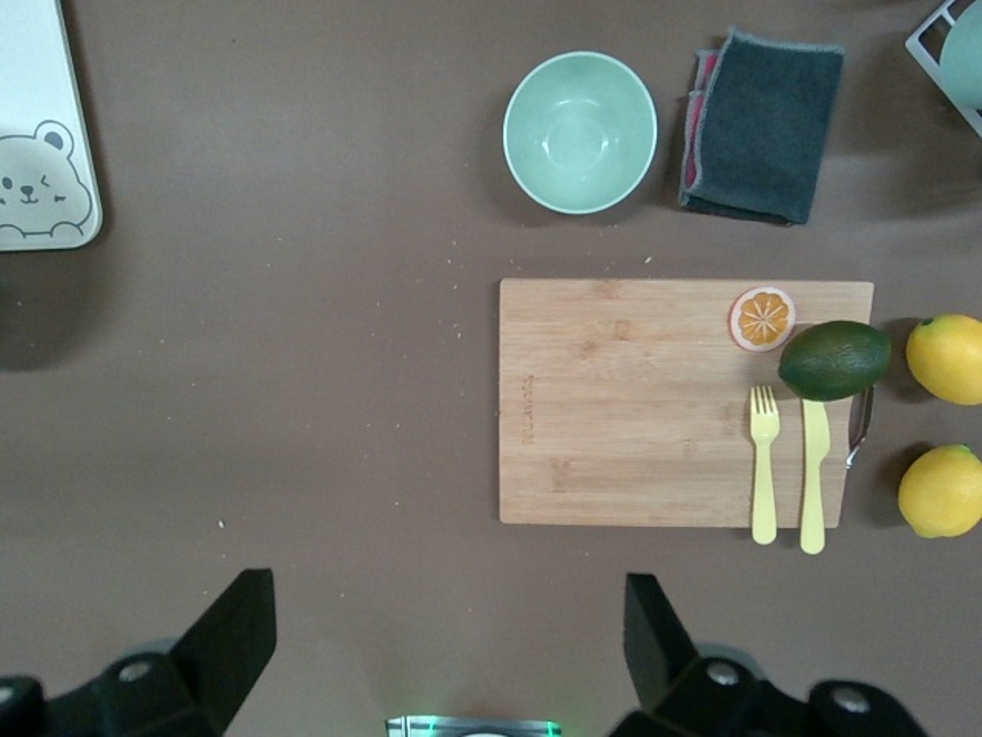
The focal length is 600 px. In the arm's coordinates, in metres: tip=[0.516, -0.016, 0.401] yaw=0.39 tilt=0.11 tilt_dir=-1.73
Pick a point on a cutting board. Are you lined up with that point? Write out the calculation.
Cutting board: pixel (625, 384)
Where the gripper would land: (502, 347)
Error right in the image ~ 0.112 m
Error up in the image ~ -0.035 m
Image right, in the arm's axes = (cos(yaw), sin(yaw)) = (cos(0.39), sin(0.39)) = (0.925, 0.380)
Image up, in the arm's axes = (-sin(yaw), cos(yaw)) = (-0.380, 0.925)
Move = error right * image right + error up * image up = 0.112 * (0.925, 0.380) + (-0.035) * (-0.380, 0.925) = (0.117, 0.010) m
Goal = tip + move = (0.516, -0.016) + (0.117, 0.010) = (0.633, -0.006) m
Length of the move = sqrt(0.117**2 + 0.010**2) = 0.117 m
Lined up (within 0.02 m)? 0.117 >= 0.02, so no
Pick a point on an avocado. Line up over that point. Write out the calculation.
Avocado: pixel (833, 360)
Where the gripper would land: (502, 347)
Error right in the image ~ 0.268 m
Error up in the image ~ -0.001 m
Image right, in the arm's axes = (cos(yaw), sin(yaw)) = (cos(0.39), sin(0.39)) = (0.925, 0.380)
Image up, in the arm's axes = (-sin(yaw), cos(yaw)) = (-0.380, 0.925)
Move = error right * image right + error up * image up = 0.268 * (0.925, 0.380) + (-0.001) * (-0.380, 0.925) = (0.248, 0.101) m
Goal = tip + move = (0.516, -0.016) + (0.248, 0.101) = (0.764, 0.085) m
Length of the move = sqrt(0.248**2 + 0.101**2) = 0.268 m
Lined up already (within 0.02 m)? 0.268 >= 0.02, so no
